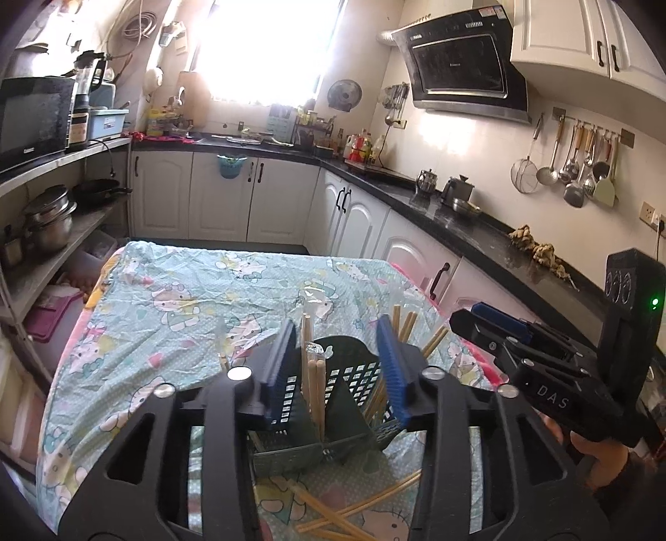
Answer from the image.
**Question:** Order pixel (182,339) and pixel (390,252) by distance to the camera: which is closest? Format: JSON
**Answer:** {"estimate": "pixel (182,339)"}

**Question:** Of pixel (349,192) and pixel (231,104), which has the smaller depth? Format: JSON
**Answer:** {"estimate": "pixel (349,192)"}

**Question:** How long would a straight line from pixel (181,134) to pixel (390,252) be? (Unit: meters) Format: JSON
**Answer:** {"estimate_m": 1.51}

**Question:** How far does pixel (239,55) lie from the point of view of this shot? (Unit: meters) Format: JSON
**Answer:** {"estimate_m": 1.45}

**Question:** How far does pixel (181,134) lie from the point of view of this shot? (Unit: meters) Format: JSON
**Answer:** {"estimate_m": 1.32}

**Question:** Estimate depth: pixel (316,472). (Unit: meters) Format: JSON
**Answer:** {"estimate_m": 0.22}

